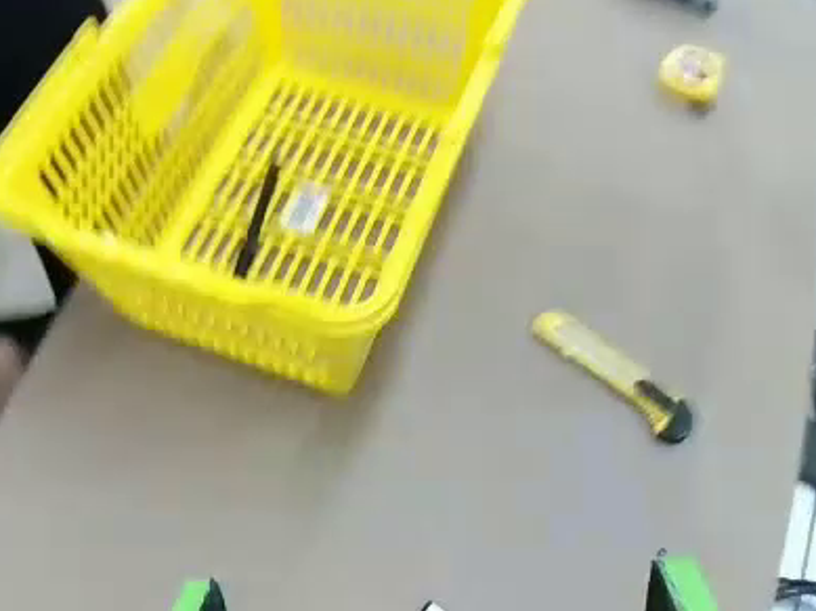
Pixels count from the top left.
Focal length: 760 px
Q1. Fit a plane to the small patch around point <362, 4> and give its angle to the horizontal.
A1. 82°

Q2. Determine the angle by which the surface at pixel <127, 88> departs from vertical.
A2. 9°

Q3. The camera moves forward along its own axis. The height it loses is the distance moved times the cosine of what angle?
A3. 28°

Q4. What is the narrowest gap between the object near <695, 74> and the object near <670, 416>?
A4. 27.1 cm

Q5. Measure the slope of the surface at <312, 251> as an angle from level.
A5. 2°

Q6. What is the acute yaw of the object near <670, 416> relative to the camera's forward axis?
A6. 51°

